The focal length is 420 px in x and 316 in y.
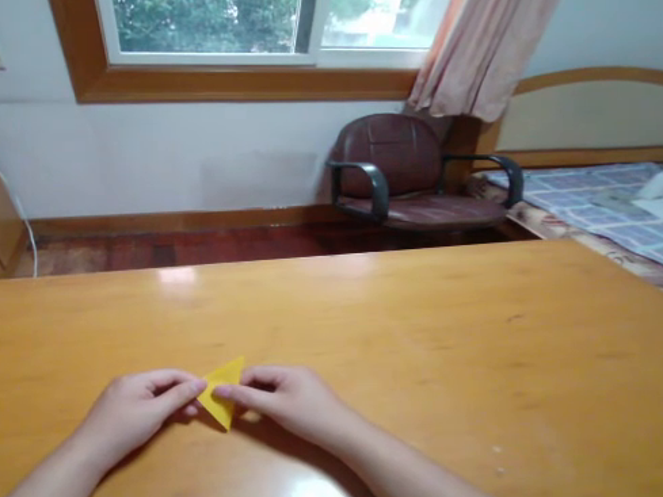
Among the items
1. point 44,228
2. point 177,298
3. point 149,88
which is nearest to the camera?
point 177,298

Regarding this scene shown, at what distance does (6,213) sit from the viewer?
1.46m

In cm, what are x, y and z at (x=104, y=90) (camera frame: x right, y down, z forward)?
(-80.6, -74.6, 145.0)

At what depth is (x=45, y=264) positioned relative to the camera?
5.124 ft

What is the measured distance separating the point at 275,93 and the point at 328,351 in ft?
5.07

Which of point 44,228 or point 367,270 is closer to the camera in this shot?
point 367,270

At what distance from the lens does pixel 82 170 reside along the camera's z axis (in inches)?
64.46

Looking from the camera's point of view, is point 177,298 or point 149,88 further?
point 149,88

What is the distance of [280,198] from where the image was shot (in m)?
2.03

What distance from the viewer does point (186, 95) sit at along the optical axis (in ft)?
5.26

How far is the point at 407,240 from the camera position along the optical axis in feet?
7.02

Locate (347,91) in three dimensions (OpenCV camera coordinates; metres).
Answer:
(0.043, -0.803, 1.788)

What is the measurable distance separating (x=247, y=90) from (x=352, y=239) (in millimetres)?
946

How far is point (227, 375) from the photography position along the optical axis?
0.39 m

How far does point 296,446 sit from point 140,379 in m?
0.17

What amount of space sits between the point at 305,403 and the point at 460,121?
1.83 metres

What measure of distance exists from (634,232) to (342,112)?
45.54 inches

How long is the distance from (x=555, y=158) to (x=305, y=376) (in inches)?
82.87

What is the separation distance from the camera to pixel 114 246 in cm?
179.2

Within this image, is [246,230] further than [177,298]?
Yes

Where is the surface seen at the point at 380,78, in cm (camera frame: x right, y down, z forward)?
(16.0, -84.5, 177.3)

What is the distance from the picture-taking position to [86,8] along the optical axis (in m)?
1.28

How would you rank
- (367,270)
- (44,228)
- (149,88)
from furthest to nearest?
1. (44,228)
2. (149,88)
3. (367,270)
